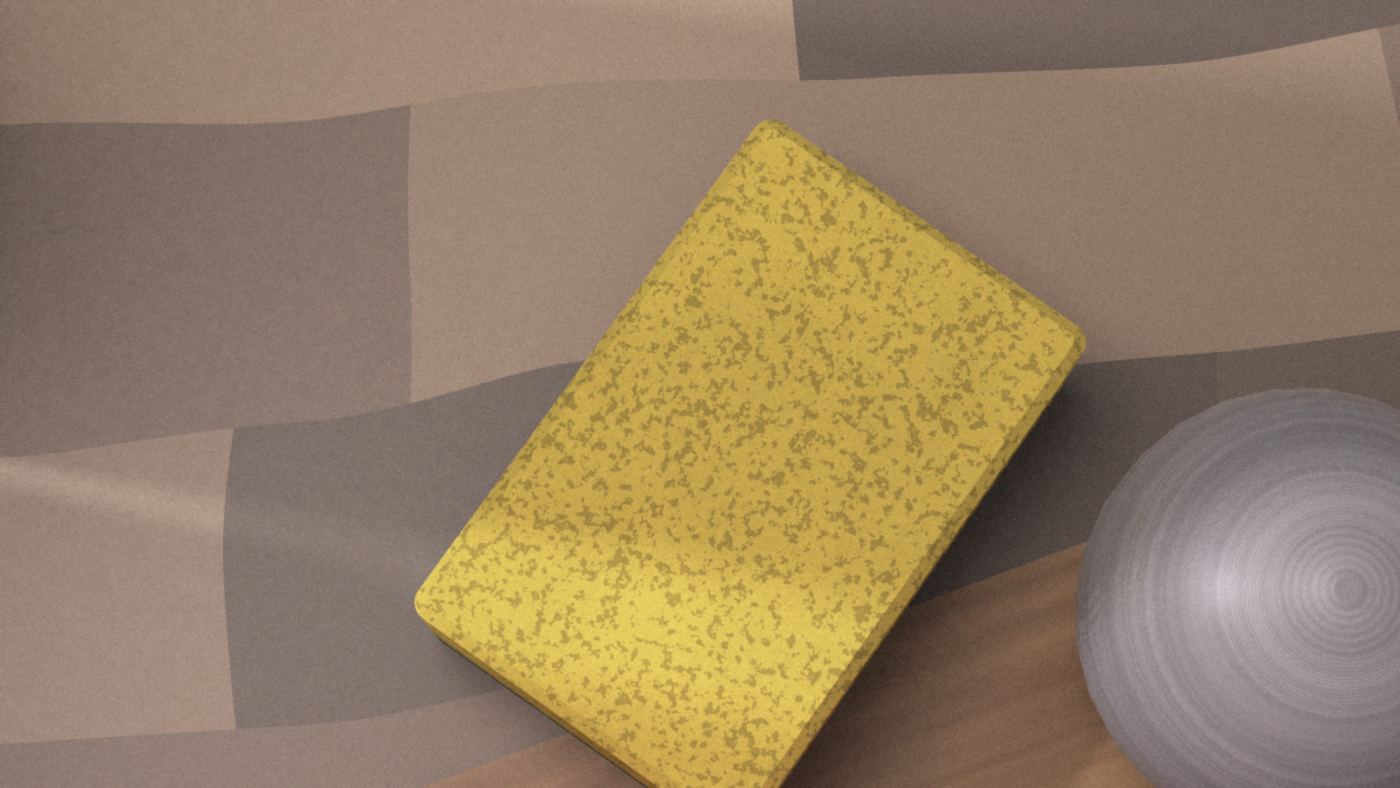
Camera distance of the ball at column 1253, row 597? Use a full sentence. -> The distance between the lens and the ball at column 1253, row 597 is 48.4 cm.
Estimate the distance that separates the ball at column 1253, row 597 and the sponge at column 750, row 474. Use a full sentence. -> Between the ball at column 1253, row 597 and the sponge at column 750, row 474, the distance is 8.1 cm.
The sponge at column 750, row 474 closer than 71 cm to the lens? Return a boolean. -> True
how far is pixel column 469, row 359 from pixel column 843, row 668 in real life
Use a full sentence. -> The direct distance between pixel column 843, row 668 and pixel column 469, row 359 works out to 9.1 cm.
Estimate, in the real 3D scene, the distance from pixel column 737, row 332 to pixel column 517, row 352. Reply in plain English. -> Straight-line distance, pixel column 737, row 332 to pixel column 517, row 352: 5.4 cm.
